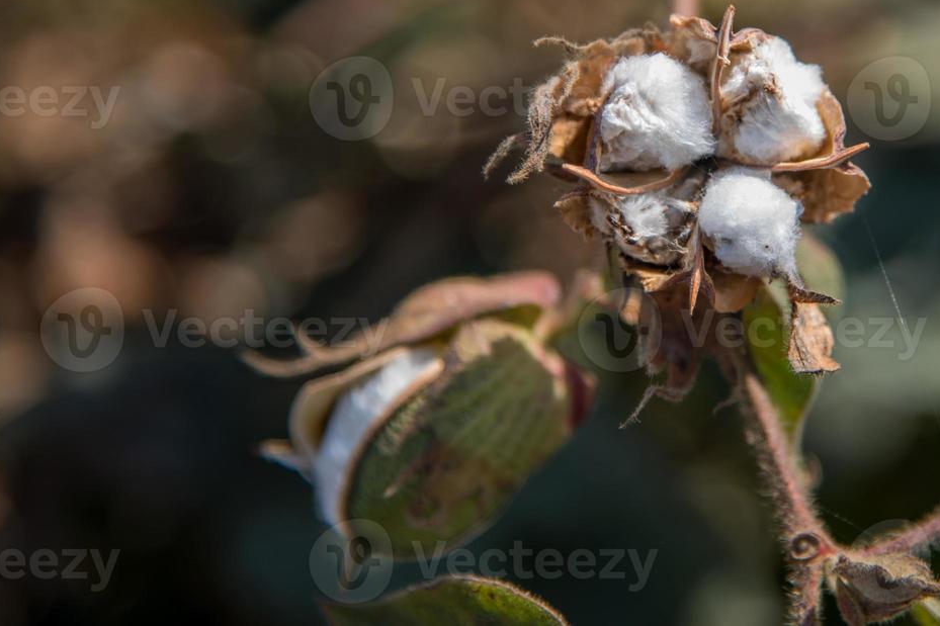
Which is nearest the camera out of the spot at pixel (x=285, y=286) and the spot at pixel (x=712, y=126)? Tell me briefly.
=> The spot at pixel (x=712, y=126).
Which is nearest the camera out of the open cotton boll at pixel (x=359, y=423) and the spot at pixel (x=174, y=433)? Tell me briefly.
=> The open cotton boll at pixel (x=359, y=423).
Which is nearest the camera out of the thorny dried husk at pixel (x=677, y=191) and the spot at pixel (x=272, y=404)? Tell me briefly.
=> The thorny dried husk at pixel (x=677, y=191).
Not the pixel distance, the real one: how far is the open cotton boll at pixel (x=359, y=423) from the thorny dried husk at pixel (x=677, y=191)? [metres] Tell me briefly.
=> Best guess: 0.069 m.
What is the distance between the spot at pixel (x=285, y=286) and the spot at pixel (x=272, y=404), measured point to point? [metres] Answer in a sentence.
=> I'd say 0.048 m.
Distance of the spot at pixel (x=712, y=126) relative to the spot at pixel (x=174, y=433)? [metres] Tell me briefly.
=> Best guess: 0.222 m.
